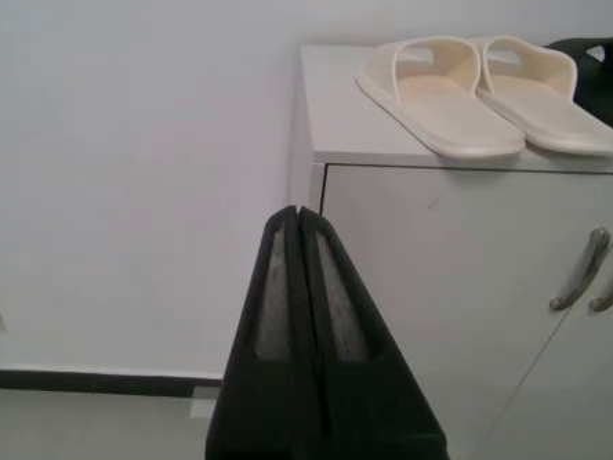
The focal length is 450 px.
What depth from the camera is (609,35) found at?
422mm

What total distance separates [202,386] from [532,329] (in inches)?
18.70

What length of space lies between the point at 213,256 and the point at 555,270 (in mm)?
339

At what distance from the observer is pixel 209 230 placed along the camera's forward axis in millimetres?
487

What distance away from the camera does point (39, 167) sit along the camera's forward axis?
430 millimetres

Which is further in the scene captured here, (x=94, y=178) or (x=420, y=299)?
(x=94, y=178)

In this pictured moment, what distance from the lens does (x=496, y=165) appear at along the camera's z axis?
0.793ft

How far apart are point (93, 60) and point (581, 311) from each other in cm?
42.9

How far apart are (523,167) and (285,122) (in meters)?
0.234

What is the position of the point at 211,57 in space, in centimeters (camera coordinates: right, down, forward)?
(-8.4, -15.1, 38.9)

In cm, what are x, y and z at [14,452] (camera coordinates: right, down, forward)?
(-40.7, 31.1, 57.6)

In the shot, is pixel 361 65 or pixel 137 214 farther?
pixel 137 214

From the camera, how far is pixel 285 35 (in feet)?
1.267

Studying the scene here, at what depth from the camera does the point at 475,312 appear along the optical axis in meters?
0.313

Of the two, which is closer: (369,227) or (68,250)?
(369,227)

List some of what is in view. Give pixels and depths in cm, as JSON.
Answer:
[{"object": "handles", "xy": [584, 276], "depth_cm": 29.1}]

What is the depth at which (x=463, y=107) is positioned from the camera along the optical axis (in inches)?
10.31

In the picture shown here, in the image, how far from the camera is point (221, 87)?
40.4cm
